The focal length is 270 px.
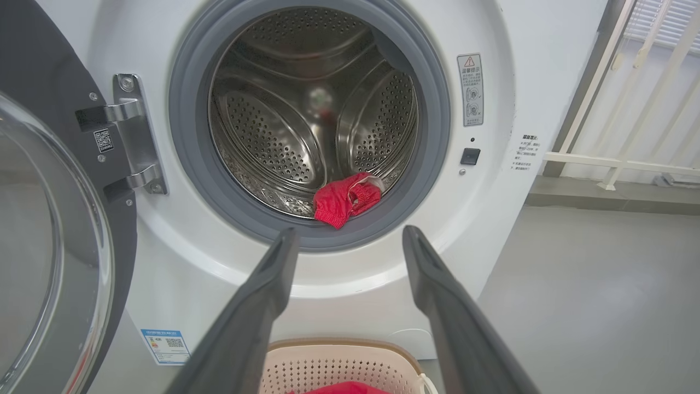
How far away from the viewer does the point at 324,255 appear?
40.2 centimetres

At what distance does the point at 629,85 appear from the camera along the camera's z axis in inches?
44.77

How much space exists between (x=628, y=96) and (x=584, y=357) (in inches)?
49.17

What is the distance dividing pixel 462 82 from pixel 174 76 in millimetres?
308

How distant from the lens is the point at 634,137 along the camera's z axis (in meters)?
1.219

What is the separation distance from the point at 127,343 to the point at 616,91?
1962mm

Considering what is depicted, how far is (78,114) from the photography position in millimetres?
217

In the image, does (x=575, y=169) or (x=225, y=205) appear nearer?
(x=225, y=205)

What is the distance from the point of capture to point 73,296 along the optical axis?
20.9 centimetres

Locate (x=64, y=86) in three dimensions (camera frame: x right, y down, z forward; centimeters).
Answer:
(-22.4, -8.2, 19.6)

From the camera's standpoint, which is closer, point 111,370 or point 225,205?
point 225,205

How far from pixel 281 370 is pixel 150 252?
276mm

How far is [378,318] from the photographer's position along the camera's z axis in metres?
0.449

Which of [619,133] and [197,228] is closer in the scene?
[197,228]

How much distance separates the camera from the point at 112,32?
0.777ft

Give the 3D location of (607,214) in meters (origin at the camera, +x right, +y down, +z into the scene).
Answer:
(1.239, 0.114, 1.232)

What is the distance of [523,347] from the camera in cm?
59.5

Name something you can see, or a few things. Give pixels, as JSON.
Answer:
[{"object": "grey rubber ring", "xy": [435, 124]}, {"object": "black-rimmed door", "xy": [50, 230]}]
